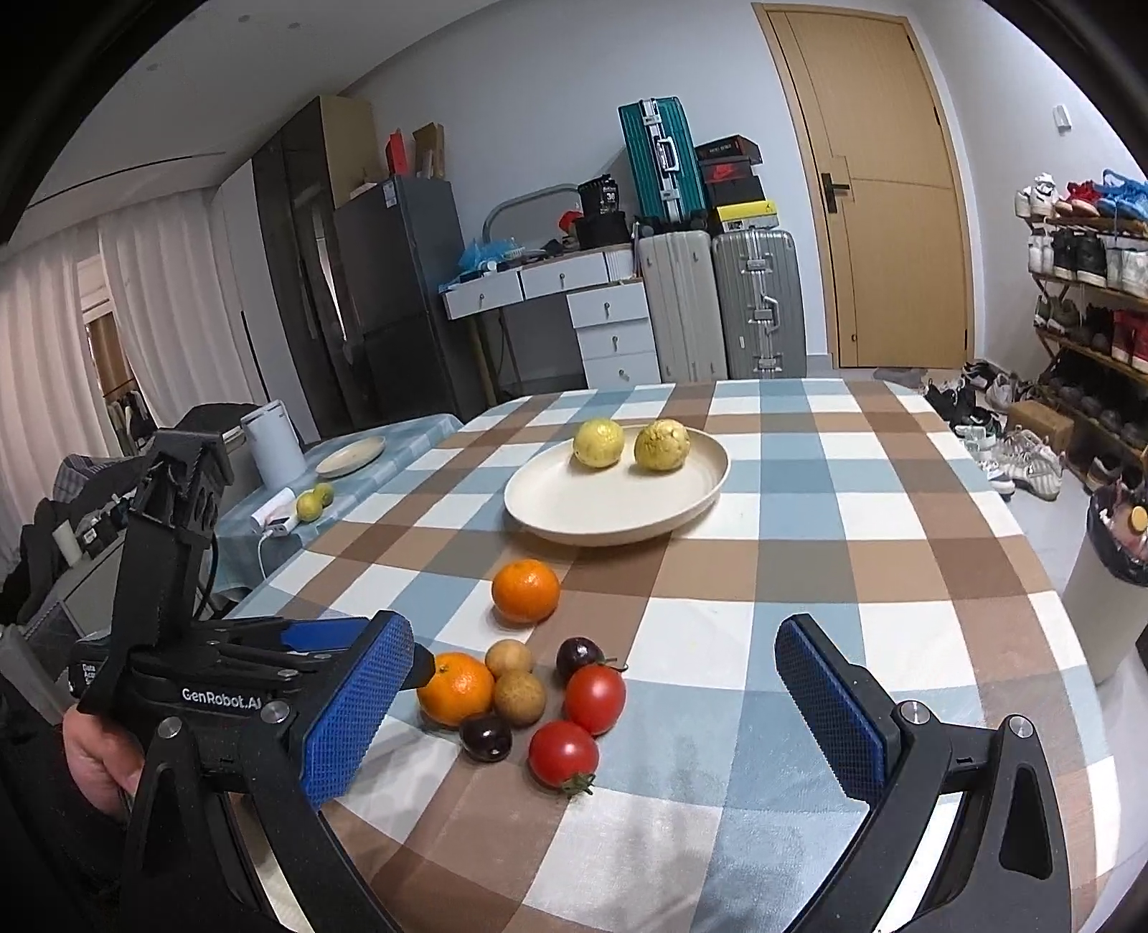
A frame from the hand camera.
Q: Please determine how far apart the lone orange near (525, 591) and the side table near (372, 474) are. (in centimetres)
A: Straight line: 76.2 cm.
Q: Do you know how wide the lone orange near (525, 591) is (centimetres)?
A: Best guess: 4.3 cm.
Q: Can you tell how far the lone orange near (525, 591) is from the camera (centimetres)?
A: Looks like 25.9 cm.
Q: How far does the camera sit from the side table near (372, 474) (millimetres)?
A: About 872 mm from the camera.
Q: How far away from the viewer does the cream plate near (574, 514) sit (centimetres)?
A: Looks like 37.8 cm.
